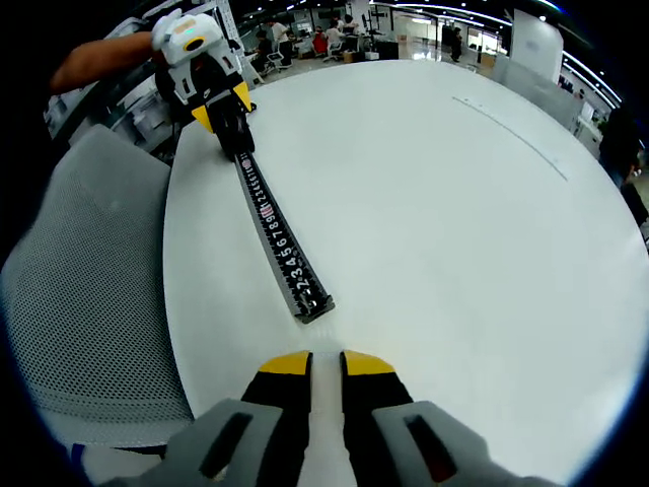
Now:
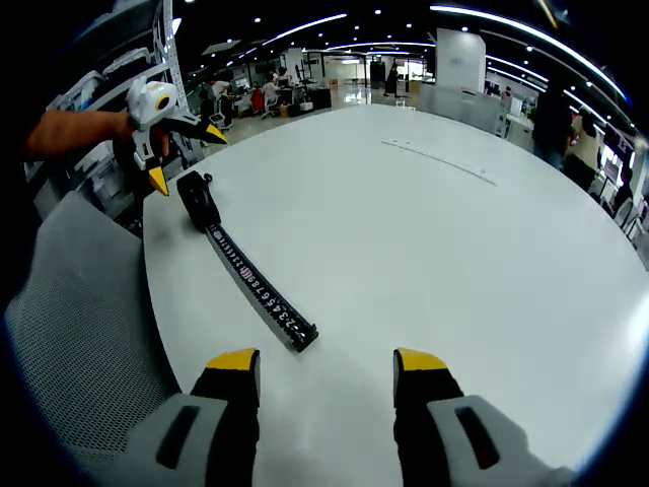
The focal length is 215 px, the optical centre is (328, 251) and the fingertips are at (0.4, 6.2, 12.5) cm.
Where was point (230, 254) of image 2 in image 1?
[254, 186]
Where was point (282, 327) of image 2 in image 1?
[291, 288]
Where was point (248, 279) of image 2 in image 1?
[267, 218]
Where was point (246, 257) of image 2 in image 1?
[271, 192]
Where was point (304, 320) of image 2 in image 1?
[320, 285]
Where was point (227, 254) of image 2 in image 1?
[251, 186]
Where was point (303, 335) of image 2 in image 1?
[314, 304]
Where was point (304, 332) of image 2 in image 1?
[316, 300]
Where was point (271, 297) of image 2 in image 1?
[287, 246]
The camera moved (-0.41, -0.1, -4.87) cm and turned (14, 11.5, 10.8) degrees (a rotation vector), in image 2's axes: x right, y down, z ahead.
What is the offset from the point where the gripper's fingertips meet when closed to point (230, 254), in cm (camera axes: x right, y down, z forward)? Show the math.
In image 1: (254, 186)
Lens distortion: too large to triangulate
Depth by eye ≈ 24.5 cm
Right of the camera ≈ -12.1 cm
Down from the camera ≈ 0.3 cm
From the fingertips = (right, down, depth) - fingertips = (-12.1, 0.3, 24.5) - (0.4, 6.2, 12.5) = (-12.5, -5.9, 12.0) cm
Between the fingers? no
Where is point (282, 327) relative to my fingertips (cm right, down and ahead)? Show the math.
In image 1: (291, 288)
Lens distortion: too large to triangulate
Depth by eye ≈ 17.4 cm
Right of the camera ≈ -4.0 cm
Down from the camera ≈ 6.5 cm
From the fingertips = (right, down, depth) - fingertips = (-4.0, 6.5, 17.4) - (0.4, 6.2, 12.5) = (-4.4, 0.3, 4.9) cm
Between the fingers? no
